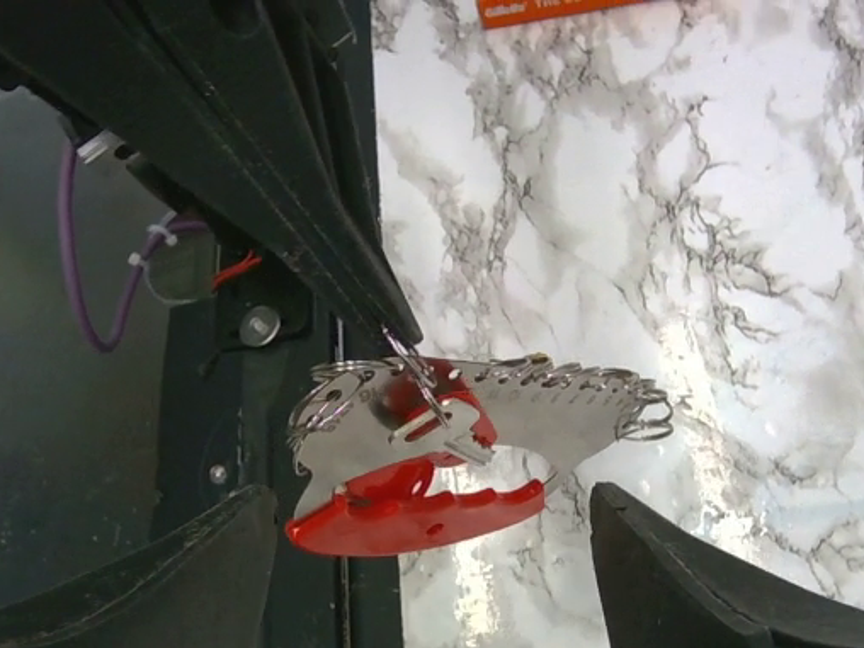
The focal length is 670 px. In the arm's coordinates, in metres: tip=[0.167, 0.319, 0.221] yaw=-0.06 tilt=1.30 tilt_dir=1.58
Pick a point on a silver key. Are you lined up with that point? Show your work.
Silver key: pixel (454, 437)
Going straight down, the gripper lands at: (553, 612)
Offset right in the picture ≈ 0.001 m
Offset up in the picture ≈ 0.023 m
Picture right, in the arm's axes = (cos(yaw), sin(yaw)) = (cos(-0.06), sin(-0.06)) = (0.998, -0.060)
Picture up, in the arm's axes = (-sin(yaw), cos(yaw)) = (0.060, 0.998)
Move = offset right × picture right + offset up × picture up = 0.001 × (0.998, -0.060) + 0.023 × (0.060, 0.998) = (0.002, 0.023) m
New position = tip + move = (0.167, 0.319) + (0.002, 0.023) = (0.169, 0.342) m
Length of the move = √(0.002² + 0.023²) = 0.023 m
Lined up (within 0.02 m)? 0.023 ≥ 0.02, so no
